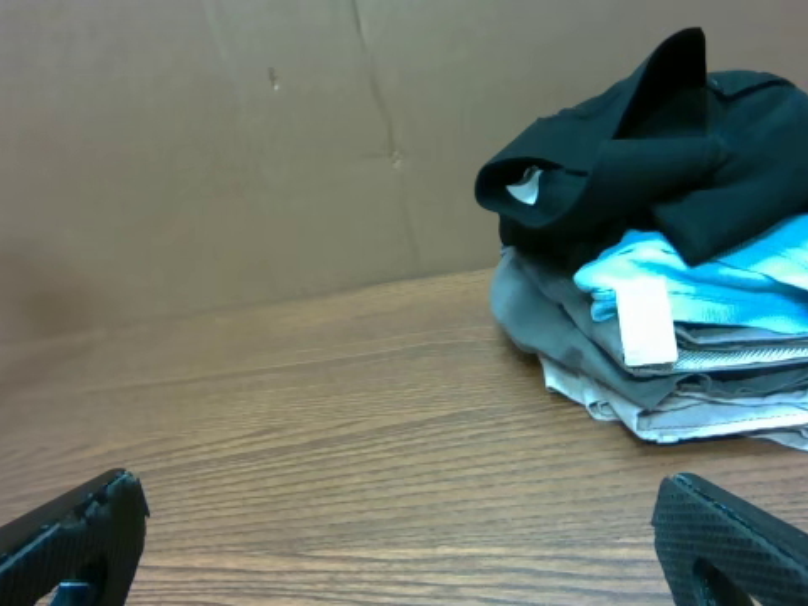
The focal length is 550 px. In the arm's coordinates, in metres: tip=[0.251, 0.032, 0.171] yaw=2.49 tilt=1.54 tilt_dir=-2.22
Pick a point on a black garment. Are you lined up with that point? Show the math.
Black garment: pixel (694, 157)
Spot straight below the gripper: below the image
Error right in the image: about 0.167 m
Error up in the image: about 0.249 m
Image right, in the arm's axes = (cos(yaw), sin(yaw)) = (cos(2.49), sin(2.49)) = (-0.795, 0.606)
Image up, in the arm's axes = (-sin(yaw), cos(yaw)) = (-0.606, -0.795)
Move = error right * image right + error up * image up = 0.167 * (-0.795, 0.606) + 0.249 * (-0.606, -0.795) = (-0.284, -0.097) m
Target = tip + move = (0.251, 0.032) + (-0.284, -0.097) = (-0.033, -0.065) m
Distance to move = sqrt((-0.284)^2 + (-0.097)^2) = 0.300 m
Lined up (within 0.02 m)? 0.300 >= 0.02, so no
